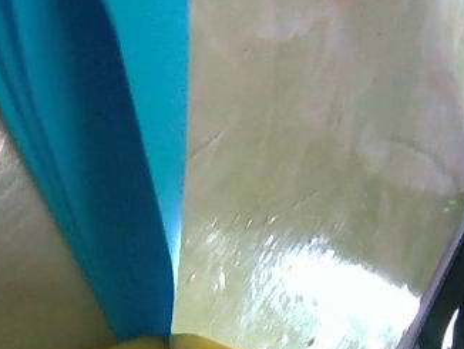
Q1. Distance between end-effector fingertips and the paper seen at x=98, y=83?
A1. 4.5 centimetres

